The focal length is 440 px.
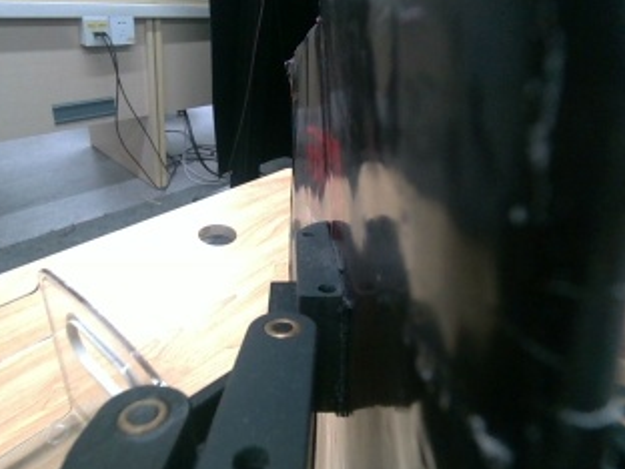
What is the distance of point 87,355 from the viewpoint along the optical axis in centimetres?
24.5

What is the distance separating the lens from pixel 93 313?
216mm

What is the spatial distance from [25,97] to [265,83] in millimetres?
757

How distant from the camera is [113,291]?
0.45 meters

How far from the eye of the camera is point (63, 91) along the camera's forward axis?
1344mm

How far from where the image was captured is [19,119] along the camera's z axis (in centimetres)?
128.7

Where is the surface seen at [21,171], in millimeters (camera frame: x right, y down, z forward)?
(-1191, -258, 1722)

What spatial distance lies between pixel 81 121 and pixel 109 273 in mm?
1187

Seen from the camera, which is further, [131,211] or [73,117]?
[131,211]

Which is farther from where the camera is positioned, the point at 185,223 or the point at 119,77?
the point at 119,77

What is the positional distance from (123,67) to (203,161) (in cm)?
54.6

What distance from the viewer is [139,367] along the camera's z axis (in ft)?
0.66

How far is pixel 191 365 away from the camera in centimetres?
38.3

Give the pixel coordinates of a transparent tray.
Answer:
(63,345)

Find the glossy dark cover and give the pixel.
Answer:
[471,223]

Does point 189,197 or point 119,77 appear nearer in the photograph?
point 119,77

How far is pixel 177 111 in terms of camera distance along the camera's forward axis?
1.72m

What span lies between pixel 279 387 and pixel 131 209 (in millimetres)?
1693

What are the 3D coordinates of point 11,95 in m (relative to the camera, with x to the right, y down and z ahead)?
(-0.891, -0.411, 1.242)
